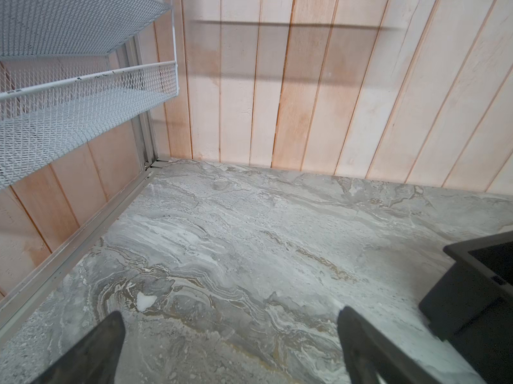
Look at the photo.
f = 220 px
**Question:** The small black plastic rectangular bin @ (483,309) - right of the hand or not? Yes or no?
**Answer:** Yes

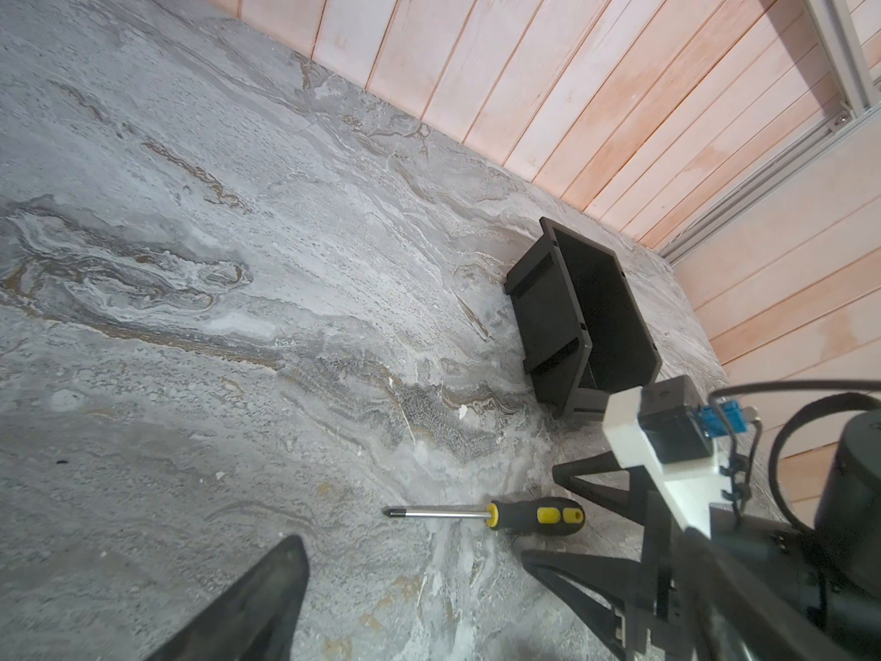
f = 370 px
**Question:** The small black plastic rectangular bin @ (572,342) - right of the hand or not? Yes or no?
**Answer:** Yes

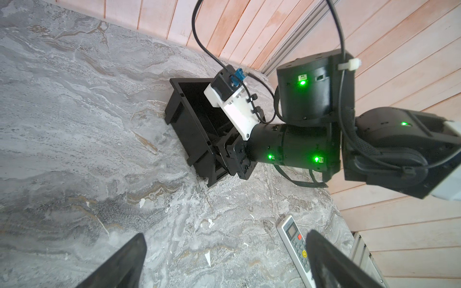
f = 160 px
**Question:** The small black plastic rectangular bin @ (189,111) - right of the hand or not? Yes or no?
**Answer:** No

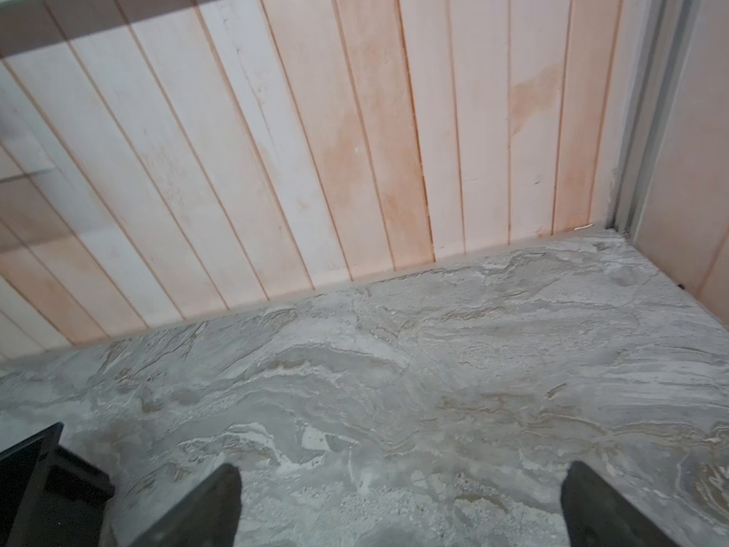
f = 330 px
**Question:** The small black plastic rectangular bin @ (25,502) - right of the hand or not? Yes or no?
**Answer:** No

